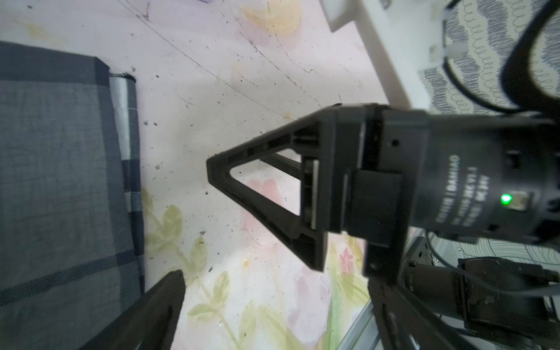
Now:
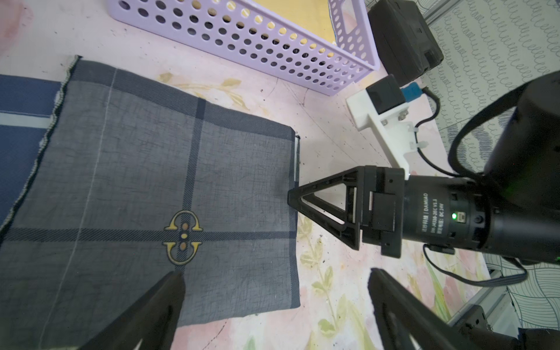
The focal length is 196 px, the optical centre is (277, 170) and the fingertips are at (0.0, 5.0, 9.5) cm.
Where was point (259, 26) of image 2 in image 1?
out of view
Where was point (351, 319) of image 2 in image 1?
[265, 327]
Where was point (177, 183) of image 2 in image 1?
out of view
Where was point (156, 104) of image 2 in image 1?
out of view
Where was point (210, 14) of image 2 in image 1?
out of view
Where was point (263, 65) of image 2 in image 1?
out of view
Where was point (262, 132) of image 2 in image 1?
[6, 75]
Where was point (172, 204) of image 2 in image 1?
out of view
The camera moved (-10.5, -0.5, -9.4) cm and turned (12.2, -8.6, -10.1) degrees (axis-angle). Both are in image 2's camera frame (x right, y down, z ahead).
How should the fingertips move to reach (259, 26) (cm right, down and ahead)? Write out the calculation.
Same point in image 1: out of view, so can't triangulate
Estimated depth ≈ 20.8 cm
Right of the camera ≈ -1.9 cm
Down from the camera ≈ -14.3 cm
Offset = (right, down, depth) - fingertips = (-1.9, -14.3, 20.8) - (0.0, 5.0, 9.5) = (-1.9, -19.3, 11.3) cm
Would the fingertips close on that exact spot? no
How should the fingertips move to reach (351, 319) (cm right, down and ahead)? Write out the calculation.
Same point in image 1: (265, 327)
Lens distortion: small
Corrected for the turn = (265, 327) rotated by (-12.2, 8.6, 10.1) degrees = (257, 405)
Parallax in x = 257 - 351 = -94 px
Pixels from centre = 257 - 277 = -20 px
Depth = (focal length * move right - pixels from centre * move ahead) / parallax = (196 * (-10.5) - (-20) * (-9.4)) / (-94) = (-2058 - 188) / (-94) = -2246 / (-94) = 23.9 cm
Right of the camera ≈ 9.1 cm
Down from the camera ≈ 17.0 cm
Offset = (right, down, depth) - fingertips = (9.1, 17.0, 23.9) - (0.0, 5.0, 9.5) = (9.1, 12.0, 14.4) cm
Would the fingertips close on that exact spot? no
